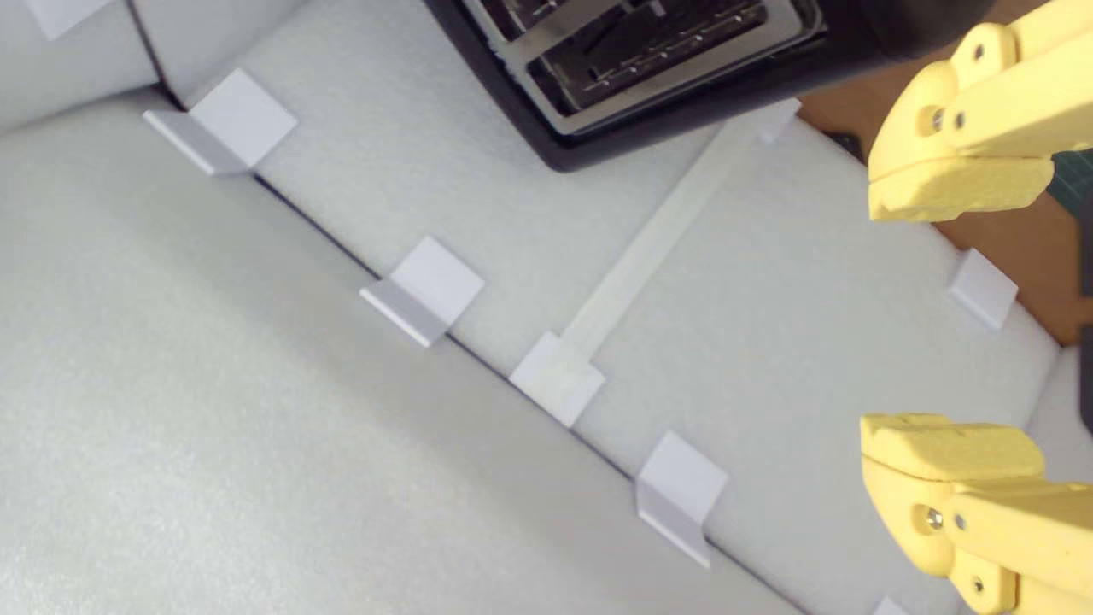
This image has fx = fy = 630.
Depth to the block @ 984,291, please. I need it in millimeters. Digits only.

689

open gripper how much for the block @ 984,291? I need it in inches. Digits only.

3.0

